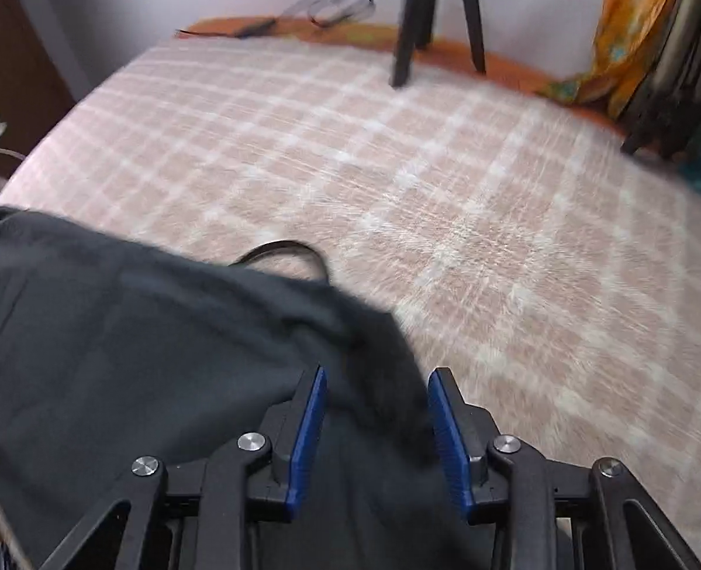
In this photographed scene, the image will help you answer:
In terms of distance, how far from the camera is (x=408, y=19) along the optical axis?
0.219m

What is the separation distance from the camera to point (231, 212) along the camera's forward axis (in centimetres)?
22.7

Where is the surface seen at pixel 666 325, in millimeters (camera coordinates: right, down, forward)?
(187, 26, 152)

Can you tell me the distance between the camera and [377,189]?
0.219 m

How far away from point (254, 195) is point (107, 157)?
20.7cm

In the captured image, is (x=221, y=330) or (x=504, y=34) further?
(x=504, y=34)

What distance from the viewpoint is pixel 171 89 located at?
12.83 inches

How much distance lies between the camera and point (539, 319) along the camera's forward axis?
6.67 inches

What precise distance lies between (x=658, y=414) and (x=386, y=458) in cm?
15.2

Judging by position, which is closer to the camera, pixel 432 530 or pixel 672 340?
pixel 432 530

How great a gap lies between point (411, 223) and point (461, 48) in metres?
0.223

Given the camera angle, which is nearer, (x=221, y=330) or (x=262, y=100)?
(x=221, y=330)

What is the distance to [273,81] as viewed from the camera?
29.1cm

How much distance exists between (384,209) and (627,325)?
0.523 feet

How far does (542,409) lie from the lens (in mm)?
150

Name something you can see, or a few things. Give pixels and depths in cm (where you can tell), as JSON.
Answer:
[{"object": "thin black cord", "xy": [279, 249]}, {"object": "plaid bed", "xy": [425, 201], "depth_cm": 21.0}, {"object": "pants", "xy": [133, 343]}]

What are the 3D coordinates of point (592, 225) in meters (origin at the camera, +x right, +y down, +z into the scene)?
(0.151, -0.037, 0.187)

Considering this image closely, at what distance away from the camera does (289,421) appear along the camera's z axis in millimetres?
86
